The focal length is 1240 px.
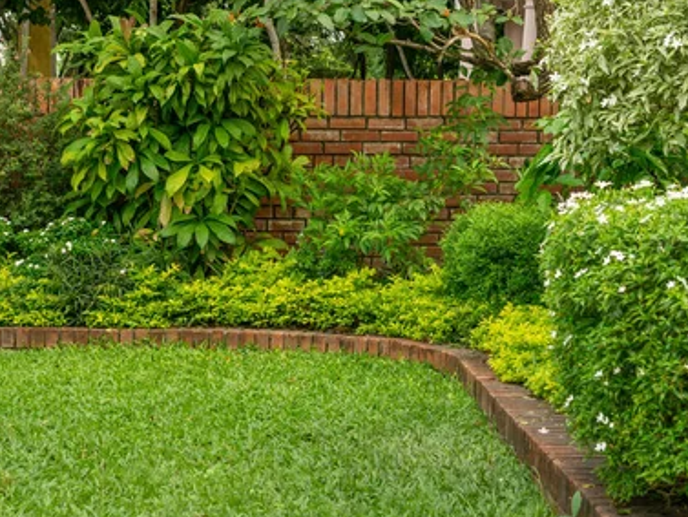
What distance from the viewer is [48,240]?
8.44 meters

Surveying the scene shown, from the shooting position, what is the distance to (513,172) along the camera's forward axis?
9376 mm

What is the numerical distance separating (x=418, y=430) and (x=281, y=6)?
12.9 feet

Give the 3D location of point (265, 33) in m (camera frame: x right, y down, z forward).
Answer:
(-0.68, -1.94, 10.78)

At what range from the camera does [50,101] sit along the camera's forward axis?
9381 millimetres

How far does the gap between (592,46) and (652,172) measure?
77cm

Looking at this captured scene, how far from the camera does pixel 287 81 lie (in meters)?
8.91

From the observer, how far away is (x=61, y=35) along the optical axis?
21.8 m

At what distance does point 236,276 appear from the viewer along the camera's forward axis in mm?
8248

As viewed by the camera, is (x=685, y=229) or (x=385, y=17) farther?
(x=385, y=17)

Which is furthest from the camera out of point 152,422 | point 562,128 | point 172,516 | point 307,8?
point 307,8

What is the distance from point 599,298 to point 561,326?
48cm

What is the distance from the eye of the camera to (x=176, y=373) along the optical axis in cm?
672

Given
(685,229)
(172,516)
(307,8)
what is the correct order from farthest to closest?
(307,8)
(172,516)
(685,229)

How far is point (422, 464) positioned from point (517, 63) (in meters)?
5.27

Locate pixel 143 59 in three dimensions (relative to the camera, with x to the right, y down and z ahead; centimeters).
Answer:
(-136, -135, 854)

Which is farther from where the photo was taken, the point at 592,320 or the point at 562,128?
the point at 562,128

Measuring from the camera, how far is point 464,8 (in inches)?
368

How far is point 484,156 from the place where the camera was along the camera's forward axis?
8.86 metres

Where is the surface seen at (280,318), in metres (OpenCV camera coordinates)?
(-0.40, 0.38, 7.88)

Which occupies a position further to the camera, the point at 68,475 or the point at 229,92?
the point at 229,92

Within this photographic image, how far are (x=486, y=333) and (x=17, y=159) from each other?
3.87 metres

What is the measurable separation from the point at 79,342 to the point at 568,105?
139 inches
